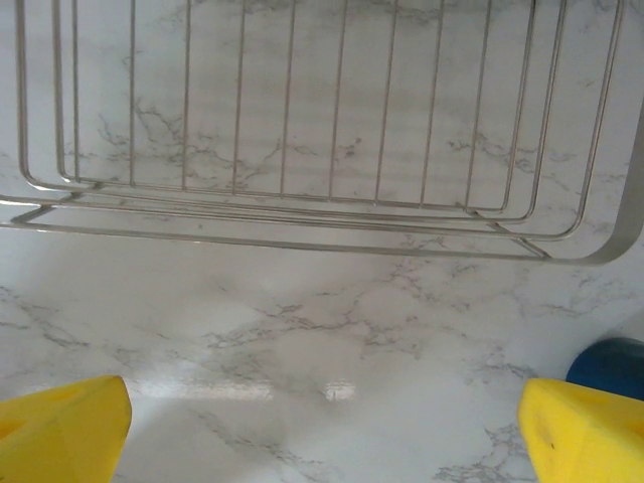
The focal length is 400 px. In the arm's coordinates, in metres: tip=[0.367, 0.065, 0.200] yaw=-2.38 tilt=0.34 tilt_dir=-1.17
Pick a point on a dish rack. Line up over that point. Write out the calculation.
Dish rack: pixel (177, 170)
Where the gripper would land: (292, 266)
Offset right in the image ≈ -0.075 m
Offset up in the image ≈ 0.066 m
Image right, in the arm's axes = (cos(yaw), sin(yaw)) = (cos(-2.38), sin(-2.38)) = (-0.724, -0.690)
Image up, in the arm's axes = (-sin(yaw), cos(yaw)) = (0.690, -0.724)
Move = offset right · image right + offset up · image up = -0.075 · (-0.724, -0.690) + 0.066 · (0.690, -0.724) = (0.100, 0.004) m
Goal = tip + move = (0.367, 0.065) + (0.100, 0.004) = (0.467, 0.069) m
Length of the move = √(0.100² + 0.004²) = 0.100 m
Lined up before the move (within 0.02 m)? 0.100 ≥ 0.02, so no
